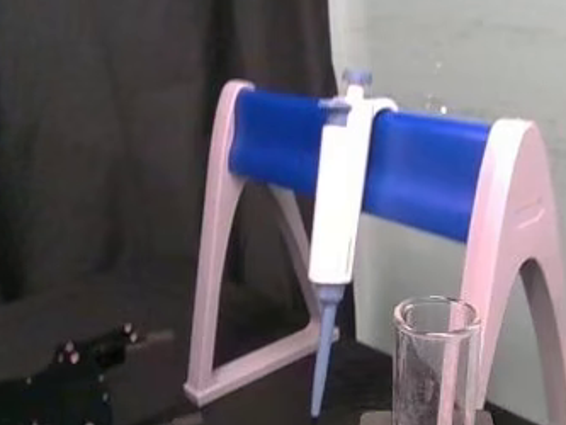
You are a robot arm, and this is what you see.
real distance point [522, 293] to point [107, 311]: 52.6 centimetres
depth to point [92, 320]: 78.0 centimetres
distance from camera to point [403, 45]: 90.0 centimetres
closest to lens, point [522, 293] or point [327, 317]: point [327, 317]
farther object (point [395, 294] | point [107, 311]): point [395, 294]
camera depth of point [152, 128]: 89.2 centimetres
